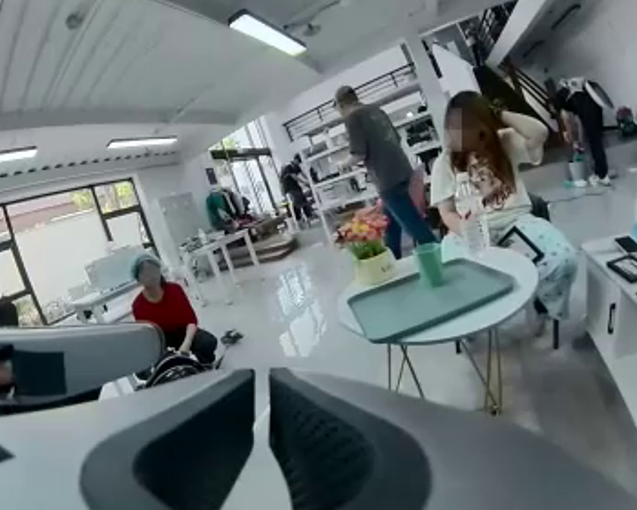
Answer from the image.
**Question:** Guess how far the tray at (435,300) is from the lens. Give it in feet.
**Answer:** Depth: 2.0 ft.

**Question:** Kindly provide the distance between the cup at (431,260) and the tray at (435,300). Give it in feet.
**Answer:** Best guess: 0.3 ft.

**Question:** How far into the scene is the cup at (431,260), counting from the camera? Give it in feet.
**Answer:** 2.1 ft or so.

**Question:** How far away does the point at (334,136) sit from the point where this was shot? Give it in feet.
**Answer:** Depth: 12.5 ft.

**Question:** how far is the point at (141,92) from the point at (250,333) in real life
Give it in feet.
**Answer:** They're about 10.1 ft apart.

